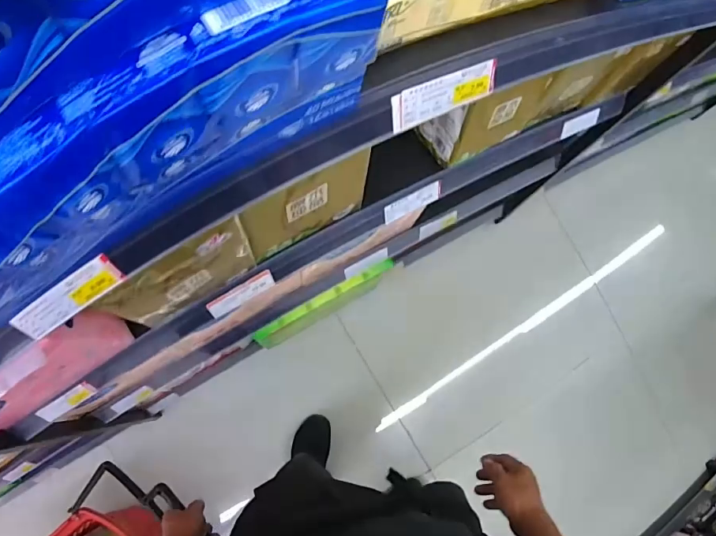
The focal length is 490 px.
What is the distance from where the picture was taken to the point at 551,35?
1.276 ft

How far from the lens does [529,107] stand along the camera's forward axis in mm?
626

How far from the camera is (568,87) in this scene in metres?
0.619

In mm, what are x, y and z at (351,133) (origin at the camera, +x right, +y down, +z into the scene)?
(-6, -103, 363)

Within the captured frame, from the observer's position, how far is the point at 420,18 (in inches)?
13.17

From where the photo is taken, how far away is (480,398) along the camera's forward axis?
1455 millimetres

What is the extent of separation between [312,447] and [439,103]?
1.117 metres

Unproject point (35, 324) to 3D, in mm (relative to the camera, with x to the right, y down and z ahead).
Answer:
(-245, 34, 310)

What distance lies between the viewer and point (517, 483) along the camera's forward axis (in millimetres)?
541

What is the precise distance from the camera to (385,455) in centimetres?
131.6

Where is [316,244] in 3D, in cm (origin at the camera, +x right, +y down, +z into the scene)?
(-5.4, -3.1, 64.2)

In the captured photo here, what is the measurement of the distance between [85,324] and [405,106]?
1.194 feet

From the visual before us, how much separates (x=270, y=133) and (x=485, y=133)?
0.393m

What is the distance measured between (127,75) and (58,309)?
21.1 centimetres

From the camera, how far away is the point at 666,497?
1.340 meters

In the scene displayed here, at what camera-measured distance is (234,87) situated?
22.5 cm
